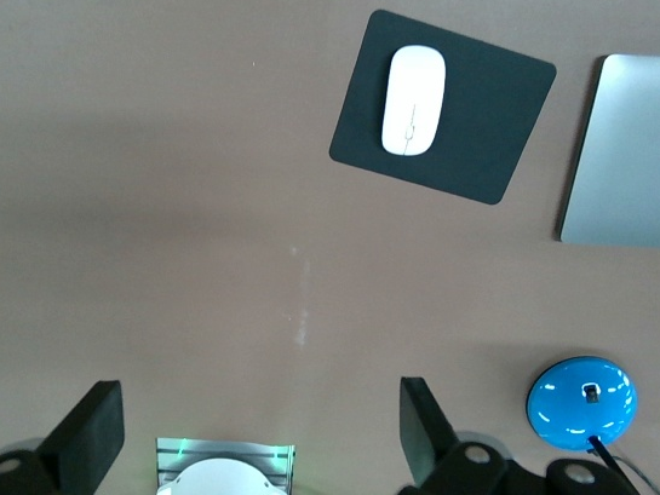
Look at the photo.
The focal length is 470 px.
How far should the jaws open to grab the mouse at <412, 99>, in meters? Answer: 0.058 m
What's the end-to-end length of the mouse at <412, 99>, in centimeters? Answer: 11.2 cm
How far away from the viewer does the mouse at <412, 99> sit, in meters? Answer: 0.482 m
